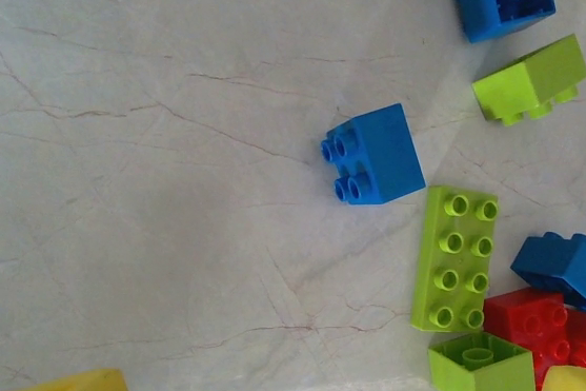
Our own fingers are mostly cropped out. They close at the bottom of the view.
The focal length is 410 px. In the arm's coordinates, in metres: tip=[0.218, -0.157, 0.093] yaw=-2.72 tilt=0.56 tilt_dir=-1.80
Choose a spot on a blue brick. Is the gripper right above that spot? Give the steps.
Blue brick: at (374, 153)
Spot straight below the gripper: (263, 318)
Error right in the image: about 0.031 m
Error up in the image: about 0.062 m
Image right, in the arm's axes = (cos(yaw), sin(yaw)) = (cos(-2.72), sin(-2.72)) = (-0.912, -0.409)
Image up, in the arm's axes = (-sin(yaw), cos(yaw)) = (0.409, -0.912)
Move = error right * image right + error up * image up = 0.031 * (-0.912, -0.409) + 0.062 * (0.409, -0.912) = (-0.003, -0.069) m
Target = tip + move = (0.218, -0.157) + (-0.003, -0.069) = (0.215, -0.226) m
Length of the move = sqrt((-0.003)^2 + (-0.069)^2) = 0.069 m
Lined up (within 0.02 m)? 0.069 >= 0.02, so no
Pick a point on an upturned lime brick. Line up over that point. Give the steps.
Upturned lime brick: at (482, 370)
Spot straight below the gripper: (263, 318)
Error right in the image: about 0.080 m
Error up in the image: about -0.020 m
Image right, in the arm's axes = (cos(yaw), sin(yaw)) = (cos(-2.72), sin(-2.72)) = (-0.912, -0.409)
Image up, in the arm's axes = (-sin(yaw), cos(yaw)) = (0.409, -0.912)
Move = error right * image right + error up * image up = 0.080 * (-0.912, -0.409) + (-0.020) * (0.409, -0.912) = (-0.081, -0.014) m
Target = tip + move = (0.218, -0.157) + (-0.081, -0.014) = (0.137, -0.171) m
Length of the move = sqrt((-0.081)^2 + (-0.014)^2) = 0.082 m
Lined up to begin with (within 0.02 m)? 0.082 >= 0.02, so no
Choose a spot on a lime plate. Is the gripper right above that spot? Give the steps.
Lime plate: at (455, 259)
Spot straight below the gripper: (263, 318)
Error right in the image: about 0.081 m
Error up in the image: about 0.022 m
Image right, in the arm's axes = (cos(yaw), sin(yaw)) = (cos(-2.72), sin(-2.72)) = (-0.912, -0.409)
Image up, in the arm's axes = (-sin(yaw), cos(yaw)) = (0.409, -0.912)
Move = error right * image right + error up * image up = 0.081 * (-0.912, -0.409) + 0.022 * (0.409, -0.912) = (-0.065, -0.053) m
Target = tip + move = (0.218, -0.157) + (-0.065, -0.053) = (0.153, -0.210) m
Length of the move = sqrt((-0.065)^2 + (-0.053)^2) = 0.084 m
Lined up (within 0.02 m)? 0.084 >= 0.02, so no
